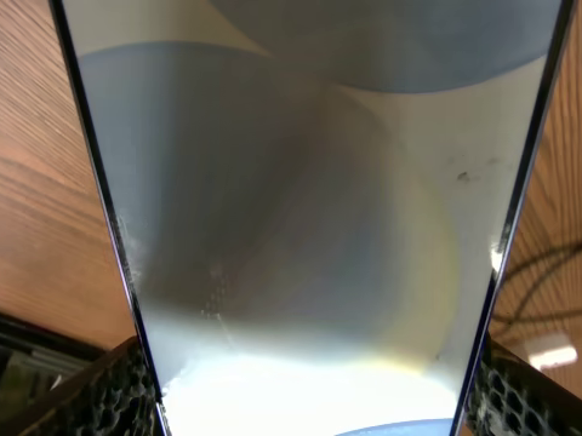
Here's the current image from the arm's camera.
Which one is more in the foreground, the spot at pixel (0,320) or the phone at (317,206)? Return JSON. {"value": "phone at (317,206)"}
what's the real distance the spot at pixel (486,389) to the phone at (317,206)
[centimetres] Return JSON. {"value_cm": 5.5}
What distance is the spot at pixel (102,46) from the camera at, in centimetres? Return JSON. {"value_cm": 6.5}
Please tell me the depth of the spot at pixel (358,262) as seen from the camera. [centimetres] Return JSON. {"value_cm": 7.7}
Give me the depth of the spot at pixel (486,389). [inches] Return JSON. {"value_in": 3.2}
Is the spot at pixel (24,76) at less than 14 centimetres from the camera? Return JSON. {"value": false}
